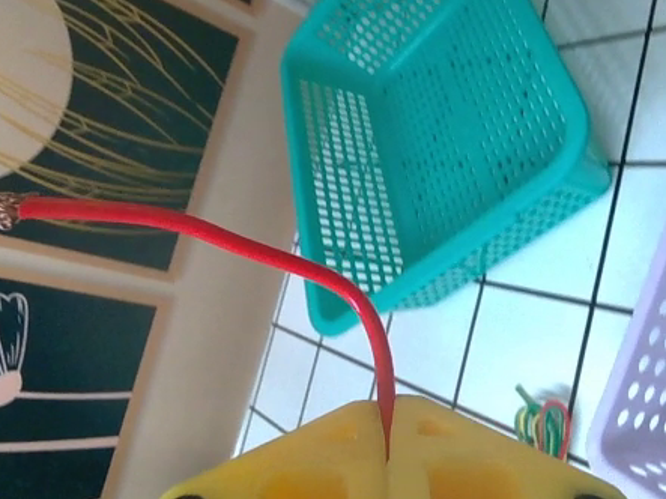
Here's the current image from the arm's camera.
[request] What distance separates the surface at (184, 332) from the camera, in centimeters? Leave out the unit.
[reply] 75.4
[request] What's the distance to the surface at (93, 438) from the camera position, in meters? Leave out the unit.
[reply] 0.715
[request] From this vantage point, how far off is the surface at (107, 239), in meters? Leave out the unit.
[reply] 0.695
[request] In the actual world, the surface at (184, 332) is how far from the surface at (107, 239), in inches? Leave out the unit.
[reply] 5.8
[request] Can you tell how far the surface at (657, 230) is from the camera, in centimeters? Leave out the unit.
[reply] 36.6
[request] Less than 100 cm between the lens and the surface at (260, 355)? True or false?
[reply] true
